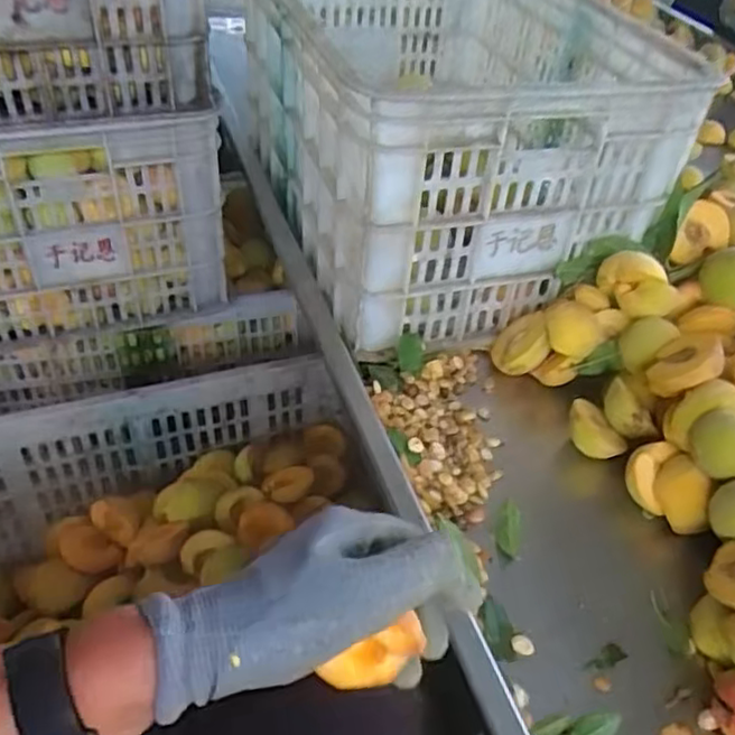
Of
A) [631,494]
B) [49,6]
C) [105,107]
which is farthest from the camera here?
[105,107]

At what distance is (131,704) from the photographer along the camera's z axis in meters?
0.32

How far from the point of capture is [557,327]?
65.9 cm

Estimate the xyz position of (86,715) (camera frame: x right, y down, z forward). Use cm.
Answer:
(-11.8, 14.7, 31.8)

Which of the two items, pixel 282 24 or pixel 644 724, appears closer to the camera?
pixel 644 724

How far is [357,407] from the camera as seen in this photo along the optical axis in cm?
60.7

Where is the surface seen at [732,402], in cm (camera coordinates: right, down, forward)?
(29.3, 2.8, 56.4)

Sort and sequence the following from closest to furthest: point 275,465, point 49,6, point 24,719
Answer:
point 24,719 < point 49,6 < point 275,465

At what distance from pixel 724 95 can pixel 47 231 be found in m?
1.16

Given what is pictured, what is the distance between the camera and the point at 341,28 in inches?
38.49

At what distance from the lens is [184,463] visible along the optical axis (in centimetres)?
91.1

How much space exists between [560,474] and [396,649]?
0.32 meters

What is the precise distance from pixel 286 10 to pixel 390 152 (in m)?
0.23

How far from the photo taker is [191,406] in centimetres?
86.5

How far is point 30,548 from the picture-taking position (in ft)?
2.92

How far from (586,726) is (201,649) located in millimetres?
275

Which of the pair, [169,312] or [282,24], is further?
[169,312]

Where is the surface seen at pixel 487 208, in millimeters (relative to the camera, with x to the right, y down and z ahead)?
(107, -140, 633)

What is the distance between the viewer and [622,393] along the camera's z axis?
2.039 ft

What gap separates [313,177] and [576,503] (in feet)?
1.31

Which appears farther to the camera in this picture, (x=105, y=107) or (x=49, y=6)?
(x=105, y=107)

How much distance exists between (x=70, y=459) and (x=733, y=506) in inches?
27.11

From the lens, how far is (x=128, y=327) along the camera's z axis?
915mm
